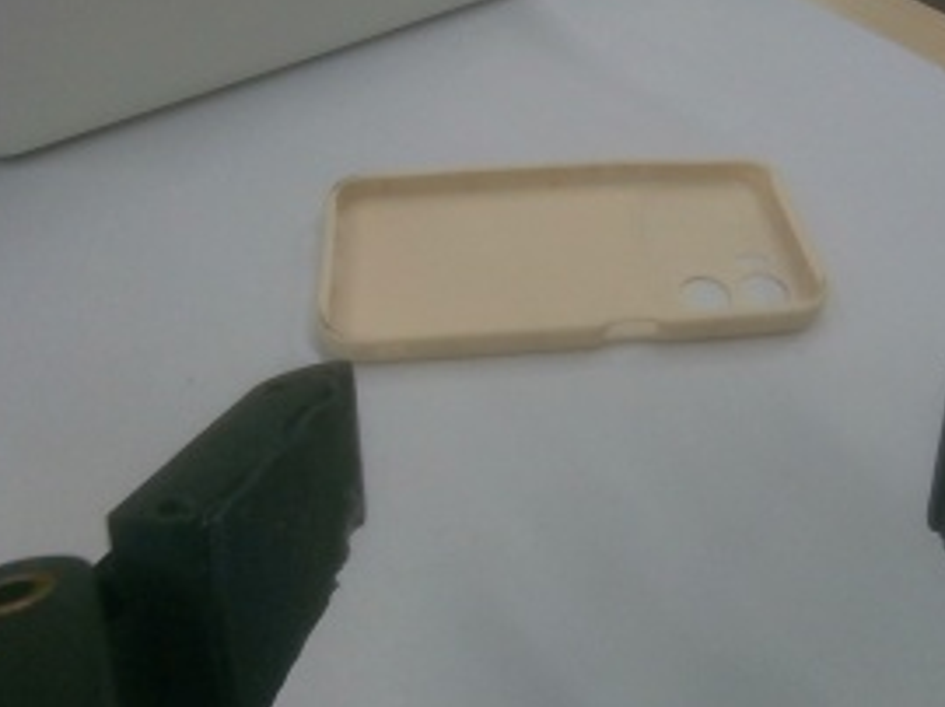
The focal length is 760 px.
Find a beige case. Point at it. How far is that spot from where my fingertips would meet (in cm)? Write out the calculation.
Where the fingertips would meet: at (640, 394), depth ~ 11.2 cm
Beige case: at (554, 253), depth ~ 27.1 cm
Ahead = object depth - fingertip depth = 27.1 - 11.2 = 15.9 cm
Right of the fingertips ~ -1.8 cm
Down from the fingertips ~ -4.0 cm
Total distance = sqrt(ahead**2 + right**2 + down**2) = sqrt(15.9**2 + (-1.8)**2 + (-4.0)**2) = 16.5 cm
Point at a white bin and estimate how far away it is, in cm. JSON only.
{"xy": [169, 8], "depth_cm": 28.2}
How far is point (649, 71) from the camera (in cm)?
34.9
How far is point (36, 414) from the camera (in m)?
0.218
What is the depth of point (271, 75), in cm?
32.8
